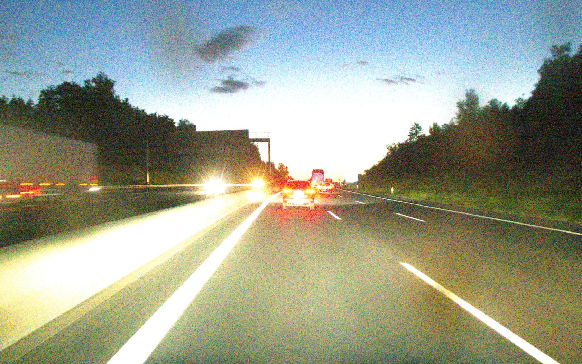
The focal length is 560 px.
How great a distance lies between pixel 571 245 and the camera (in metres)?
14.9

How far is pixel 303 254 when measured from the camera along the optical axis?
12008 millimetres

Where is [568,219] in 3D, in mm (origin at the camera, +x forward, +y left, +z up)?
(24848, -12389, -1587)

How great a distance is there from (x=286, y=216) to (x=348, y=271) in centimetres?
1567

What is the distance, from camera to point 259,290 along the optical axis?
26.5ft

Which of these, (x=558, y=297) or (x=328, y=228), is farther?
(x=328, y=228)

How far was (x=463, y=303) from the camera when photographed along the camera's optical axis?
7.32m

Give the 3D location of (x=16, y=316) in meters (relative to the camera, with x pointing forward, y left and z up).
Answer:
(5.30, 2.60, -1.21)

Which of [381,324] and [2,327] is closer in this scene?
[2,327]

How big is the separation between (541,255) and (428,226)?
814 centimetres

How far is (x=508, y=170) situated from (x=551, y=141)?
422 centimetres

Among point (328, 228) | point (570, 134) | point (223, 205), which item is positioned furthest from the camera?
point (570, 134)

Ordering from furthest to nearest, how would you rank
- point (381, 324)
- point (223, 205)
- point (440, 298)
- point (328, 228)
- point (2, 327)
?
point (223, 205)
point (328, 228)
point (440, 298)
point (381, 324)
point (2, 327)

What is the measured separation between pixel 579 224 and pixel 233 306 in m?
20.8

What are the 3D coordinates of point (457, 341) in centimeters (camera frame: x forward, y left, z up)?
(555, -166, -151)

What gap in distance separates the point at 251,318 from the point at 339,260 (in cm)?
485

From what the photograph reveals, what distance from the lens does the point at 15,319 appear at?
5258 millimetres

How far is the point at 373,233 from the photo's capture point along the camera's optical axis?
56.8 ft

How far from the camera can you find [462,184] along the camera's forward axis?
5350 centimetres

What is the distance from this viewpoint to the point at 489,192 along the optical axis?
44201 millimetres

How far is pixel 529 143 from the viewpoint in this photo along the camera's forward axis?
44.0m

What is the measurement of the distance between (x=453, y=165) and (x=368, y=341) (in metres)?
65.4

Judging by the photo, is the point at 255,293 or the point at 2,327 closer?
the point at 2,327
